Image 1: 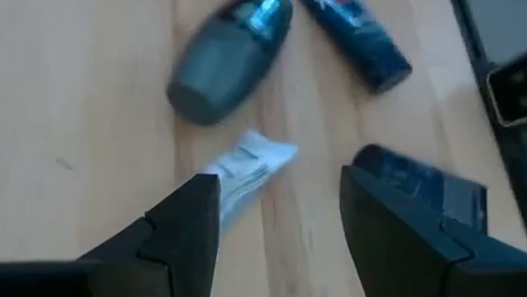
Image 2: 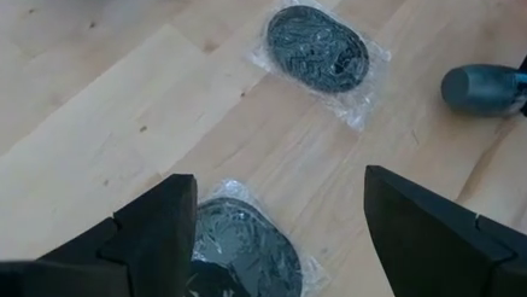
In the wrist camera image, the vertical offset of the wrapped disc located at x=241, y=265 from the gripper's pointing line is thirteen centimetres down.
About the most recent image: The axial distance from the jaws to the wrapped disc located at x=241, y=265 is twelve centimetres.
